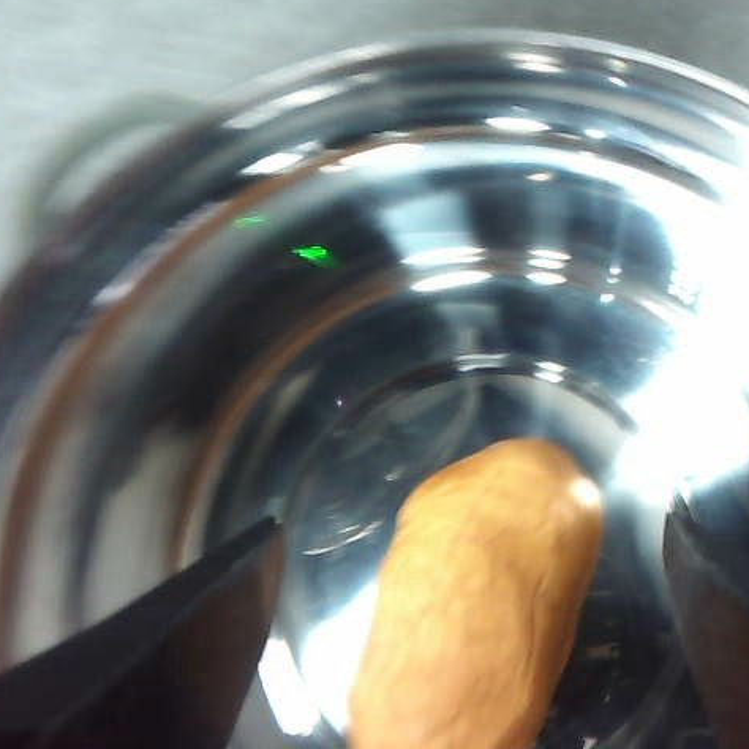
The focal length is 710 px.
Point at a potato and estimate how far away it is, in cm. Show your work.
Location: (485, 571)
Edges: (380, 577), (575, 625)
Apparent size = sqrt((575 - 380)^2 + (625 - 577)^2) = 201 px
Real size: about 4.8 cm
Distance = focal length * real size / apparent size = 710 * 4.8 / 201 = 17.0 cm
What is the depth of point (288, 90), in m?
0.165
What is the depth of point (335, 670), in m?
0.220
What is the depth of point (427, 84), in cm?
16.8
